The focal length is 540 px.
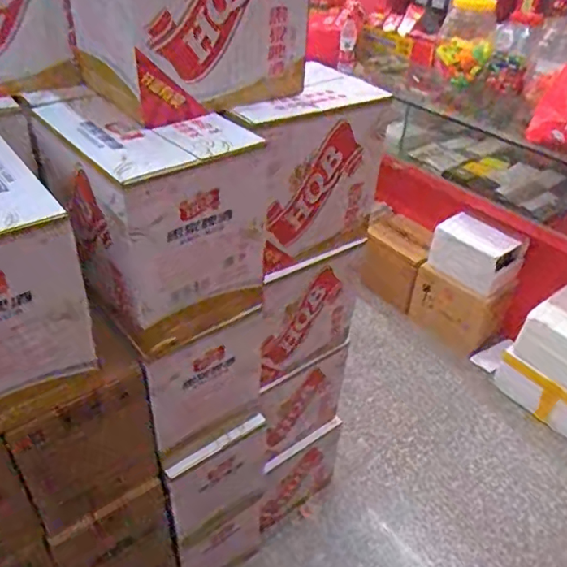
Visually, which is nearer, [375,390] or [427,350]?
[375,390]

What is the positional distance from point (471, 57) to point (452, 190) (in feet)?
1.897

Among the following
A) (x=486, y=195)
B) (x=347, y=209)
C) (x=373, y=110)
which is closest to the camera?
(x=373, y=110)

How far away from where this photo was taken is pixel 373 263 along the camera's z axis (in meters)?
2.214

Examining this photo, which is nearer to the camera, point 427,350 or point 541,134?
point 541,134

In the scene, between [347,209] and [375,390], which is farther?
[375,390]

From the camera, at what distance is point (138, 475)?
3.009 ft

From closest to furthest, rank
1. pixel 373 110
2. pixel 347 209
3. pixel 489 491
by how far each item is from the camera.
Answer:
pixel 373 110
pixel 347 209
pixel 489 491

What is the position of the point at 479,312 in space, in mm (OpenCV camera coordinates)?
(758, 111, 2078)

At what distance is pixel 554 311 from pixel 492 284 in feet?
0.871

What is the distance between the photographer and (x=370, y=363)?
2117 mm

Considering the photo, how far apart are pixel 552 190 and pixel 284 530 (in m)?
1.498

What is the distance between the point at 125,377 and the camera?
0.822 metres

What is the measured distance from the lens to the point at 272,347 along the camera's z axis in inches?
44.55

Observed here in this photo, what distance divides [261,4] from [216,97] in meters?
0.156

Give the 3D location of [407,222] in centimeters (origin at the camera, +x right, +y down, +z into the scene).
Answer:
(53.2, -26.4, 231.2)

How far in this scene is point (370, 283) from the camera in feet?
7.415

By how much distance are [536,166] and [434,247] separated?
47.1 centimetres

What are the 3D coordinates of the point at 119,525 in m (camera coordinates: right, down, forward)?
(-0.289, 0.426, 0.949)

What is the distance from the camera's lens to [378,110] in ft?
3.179

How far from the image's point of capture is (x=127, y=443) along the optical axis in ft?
2.894

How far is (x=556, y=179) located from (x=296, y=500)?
1.454 meters

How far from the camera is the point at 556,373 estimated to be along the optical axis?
186.2 centimetres
